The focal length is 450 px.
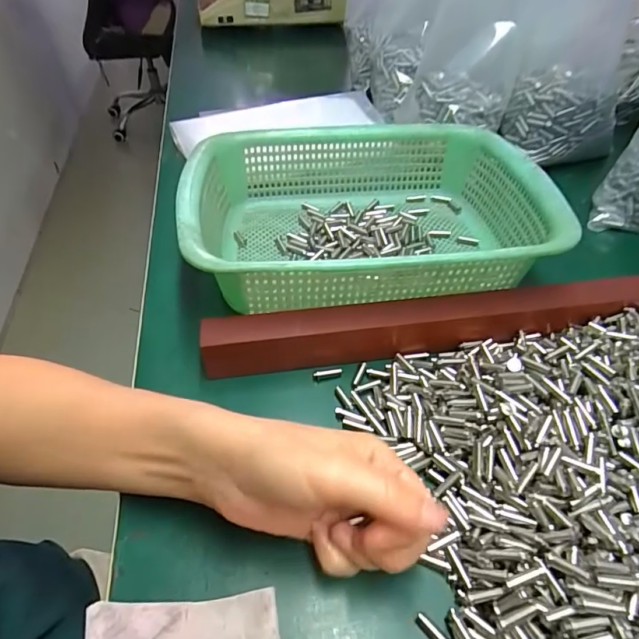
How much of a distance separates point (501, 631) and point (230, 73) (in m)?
1.175

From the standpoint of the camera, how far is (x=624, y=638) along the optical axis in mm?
189

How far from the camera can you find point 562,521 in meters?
0.232

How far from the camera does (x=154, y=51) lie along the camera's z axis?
205.0 cm

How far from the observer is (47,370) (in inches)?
10.94

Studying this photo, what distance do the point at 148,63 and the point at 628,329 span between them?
2455 mm

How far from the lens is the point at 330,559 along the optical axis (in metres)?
0.221

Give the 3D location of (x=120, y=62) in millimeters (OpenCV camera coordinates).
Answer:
(-968, -1251, 2169)

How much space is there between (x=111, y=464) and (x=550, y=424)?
249 millimetres

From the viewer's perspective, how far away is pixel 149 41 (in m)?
2.002

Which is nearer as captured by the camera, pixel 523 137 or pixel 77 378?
pixel 77 378

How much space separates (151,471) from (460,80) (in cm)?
52.5

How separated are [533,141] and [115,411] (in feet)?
1.729

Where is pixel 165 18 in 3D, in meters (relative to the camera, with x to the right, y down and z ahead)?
(-0.630, -1.235, 1.830)

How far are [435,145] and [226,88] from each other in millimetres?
858

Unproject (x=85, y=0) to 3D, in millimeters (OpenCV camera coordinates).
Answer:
(-907, -1237, 1729)

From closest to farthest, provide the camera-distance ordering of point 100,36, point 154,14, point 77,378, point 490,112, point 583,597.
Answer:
point 583,597, point 77,378, point 490,112, point 154,14, point 100,36

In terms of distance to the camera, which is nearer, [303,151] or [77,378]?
[77,378]

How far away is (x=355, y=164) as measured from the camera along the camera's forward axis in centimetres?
47.0

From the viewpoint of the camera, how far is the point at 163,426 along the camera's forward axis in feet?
0.762

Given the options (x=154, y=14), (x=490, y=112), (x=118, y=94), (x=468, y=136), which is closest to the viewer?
(x=468, y=136)

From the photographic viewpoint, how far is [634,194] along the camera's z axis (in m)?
0.442

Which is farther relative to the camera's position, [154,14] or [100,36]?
[100,36]
